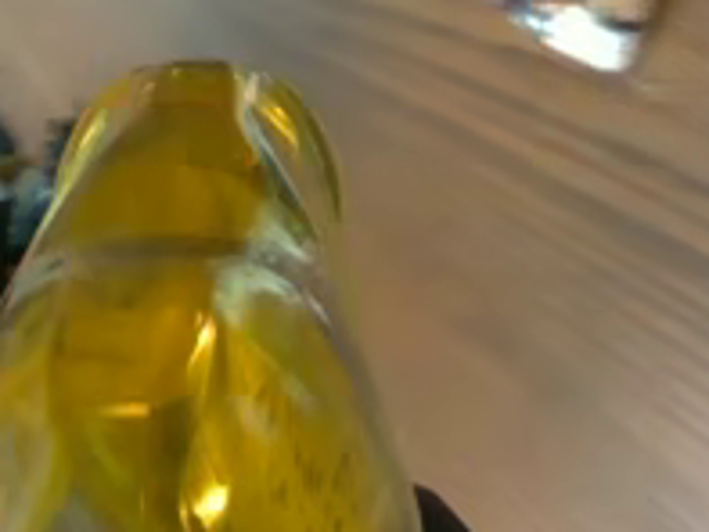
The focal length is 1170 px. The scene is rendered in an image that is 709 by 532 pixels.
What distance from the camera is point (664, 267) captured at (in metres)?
0.391

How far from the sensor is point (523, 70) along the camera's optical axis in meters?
0.421

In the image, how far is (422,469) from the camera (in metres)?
0.489

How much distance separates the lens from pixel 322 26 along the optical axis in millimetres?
502

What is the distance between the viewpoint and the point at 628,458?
413 mm

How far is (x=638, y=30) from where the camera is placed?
1.258ft

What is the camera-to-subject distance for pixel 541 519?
446 mm

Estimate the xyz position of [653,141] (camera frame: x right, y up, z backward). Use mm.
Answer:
(93, 41, -387)

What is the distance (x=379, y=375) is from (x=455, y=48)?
14.2cm

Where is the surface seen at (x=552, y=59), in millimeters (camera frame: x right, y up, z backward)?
(67, 72, -411)

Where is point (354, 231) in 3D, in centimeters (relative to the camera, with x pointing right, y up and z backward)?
(-0.2, 1.5, -50.3)

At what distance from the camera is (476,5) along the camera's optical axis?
43.5 centimetres

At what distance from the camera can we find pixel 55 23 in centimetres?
68.4
